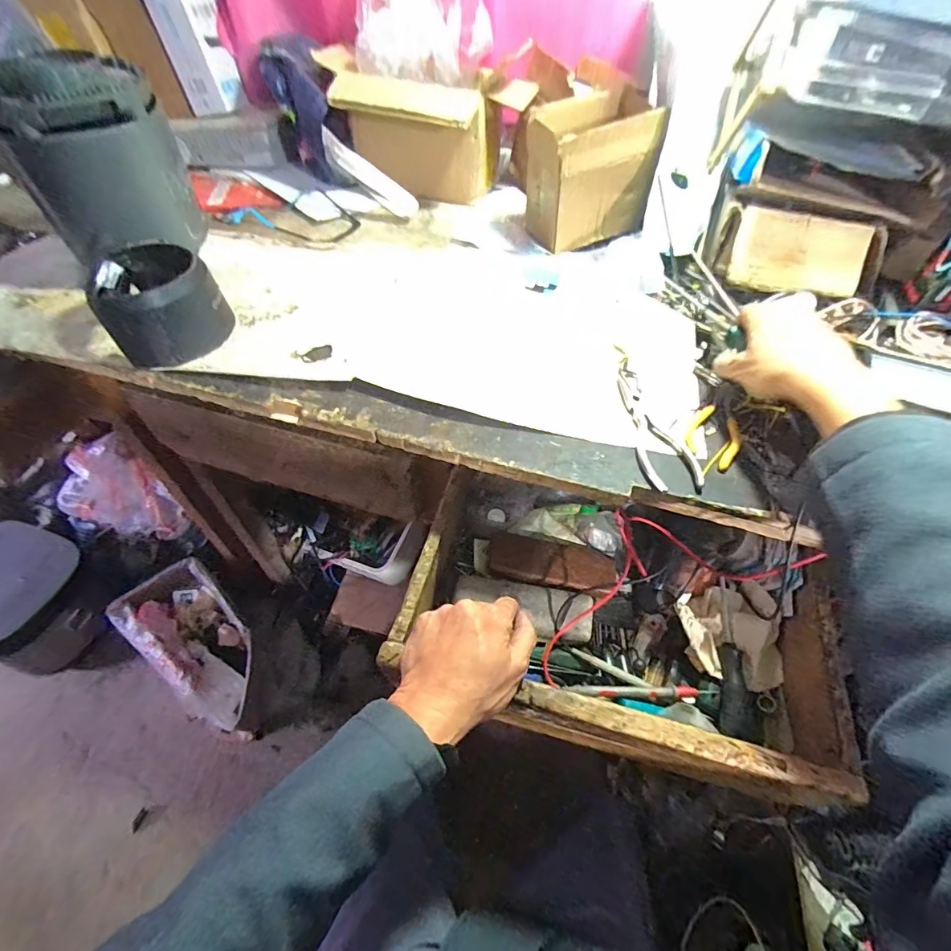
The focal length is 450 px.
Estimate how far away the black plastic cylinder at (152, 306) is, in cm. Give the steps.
Opposite edges: (126, 248), (191, 362)
Actual span ≈ 14.3 cm
Span in the image = √((191 - 126)² + (362 - 248)²) = 131 px
Distance = focal length × actual span / span in the image = 450 × 14.3 / 131 = 49.1 cm
